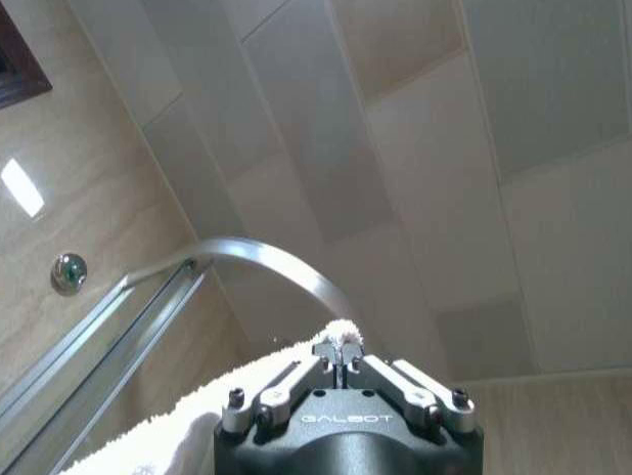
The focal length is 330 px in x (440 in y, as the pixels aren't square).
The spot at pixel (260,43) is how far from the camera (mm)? 1050 millimetres
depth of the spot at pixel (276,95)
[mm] 1096 millimetres
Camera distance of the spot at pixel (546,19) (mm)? 781 millimetres
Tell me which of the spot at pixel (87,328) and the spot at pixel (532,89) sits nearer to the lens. the spot at pixel (532,89)
